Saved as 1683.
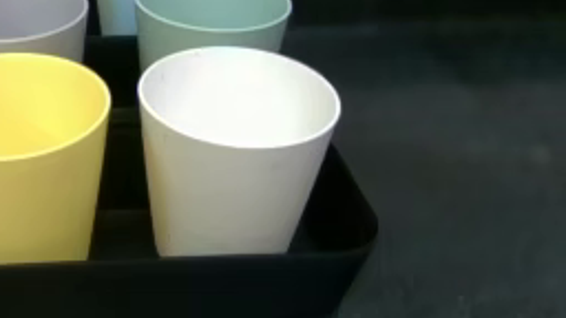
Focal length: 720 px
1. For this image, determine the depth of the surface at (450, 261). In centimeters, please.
34.8 centimetres
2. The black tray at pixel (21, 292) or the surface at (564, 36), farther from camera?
the surface at (564, 36)
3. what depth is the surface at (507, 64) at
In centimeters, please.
52.3 centimetres
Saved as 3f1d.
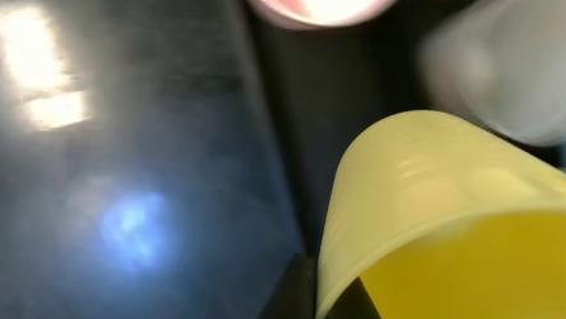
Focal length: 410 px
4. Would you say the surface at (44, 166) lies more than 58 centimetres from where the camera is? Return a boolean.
false
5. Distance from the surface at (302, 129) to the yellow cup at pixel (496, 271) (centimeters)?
15.6 centimetres
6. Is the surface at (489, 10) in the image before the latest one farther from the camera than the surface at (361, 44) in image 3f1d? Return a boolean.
true
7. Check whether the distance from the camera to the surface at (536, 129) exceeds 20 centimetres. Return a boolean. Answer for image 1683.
true
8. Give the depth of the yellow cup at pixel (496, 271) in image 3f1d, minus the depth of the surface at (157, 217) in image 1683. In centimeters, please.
-16.0 centimetres
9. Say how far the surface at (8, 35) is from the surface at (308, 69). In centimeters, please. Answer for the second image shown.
17.1 centimetres
